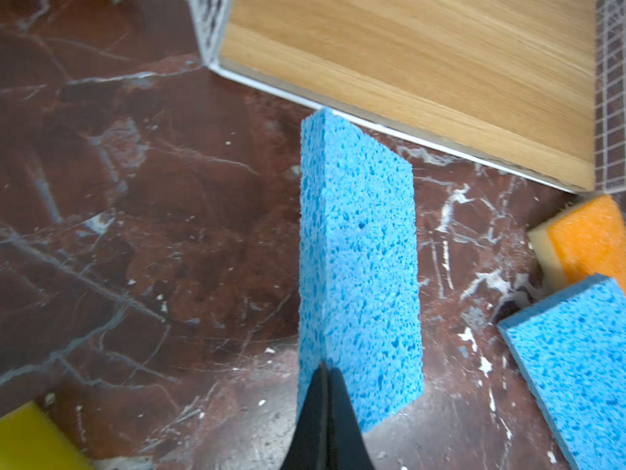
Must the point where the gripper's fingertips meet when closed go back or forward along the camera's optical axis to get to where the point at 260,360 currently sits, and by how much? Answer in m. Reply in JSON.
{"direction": "forward", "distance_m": 0.057}

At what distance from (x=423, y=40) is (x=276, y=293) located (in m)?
0.190

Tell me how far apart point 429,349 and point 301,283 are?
119 mm

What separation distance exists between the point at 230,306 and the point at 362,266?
0.083m

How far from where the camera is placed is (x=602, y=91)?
202 millimetres

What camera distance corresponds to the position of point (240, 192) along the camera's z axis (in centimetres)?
16.0

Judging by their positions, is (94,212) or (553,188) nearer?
(94,212)

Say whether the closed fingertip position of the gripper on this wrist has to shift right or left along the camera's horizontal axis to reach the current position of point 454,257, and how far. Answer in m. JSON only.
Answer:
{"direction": "right", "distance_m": 0.096}

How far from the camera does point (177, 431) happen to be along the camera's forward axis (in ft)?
0.461

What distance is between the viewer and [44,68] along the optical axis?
5.80 inches

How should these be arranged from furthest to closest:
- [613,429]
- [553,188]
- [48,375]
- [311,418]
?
[553,188] > [613,429] > [48,375] > [311,418]

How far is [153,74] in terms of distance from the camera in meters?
0.158

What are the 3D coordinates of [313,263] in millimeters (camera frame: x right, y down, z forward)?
(1, 10, 101)

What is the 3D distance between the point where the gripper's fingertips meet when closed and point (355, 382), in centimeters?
1.3

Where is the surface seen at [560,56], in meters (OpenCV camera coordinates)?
(0.204, -0.137, 0.205)

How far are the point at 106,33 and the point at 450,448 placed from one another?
314mm

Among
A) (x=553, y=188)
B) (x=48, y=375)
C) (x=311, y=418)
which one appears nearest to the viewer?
(x=311, y=418)

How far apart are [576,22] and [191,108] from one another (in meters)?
0.322

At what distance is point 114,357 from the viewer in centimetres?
13.9

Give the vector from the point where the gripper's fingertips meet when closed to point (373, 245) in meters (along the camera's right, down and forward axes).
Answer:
(0.022, -0.046, 0.023)

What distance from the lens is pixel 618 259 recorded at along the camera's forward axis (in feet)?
0.612

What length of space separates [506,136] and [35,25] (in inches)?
11.63

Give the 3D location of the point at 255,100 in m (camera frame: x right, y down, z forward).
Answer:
(-0.036, -0.079, 0.169)

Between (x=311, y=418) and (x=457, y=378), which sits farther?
(x=457, y=378)

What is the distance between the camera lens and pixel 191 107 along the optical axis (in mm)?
160

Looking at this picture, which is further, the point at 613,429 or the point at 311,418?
the point at 613,429

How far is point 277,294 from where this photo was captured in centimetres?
15.7
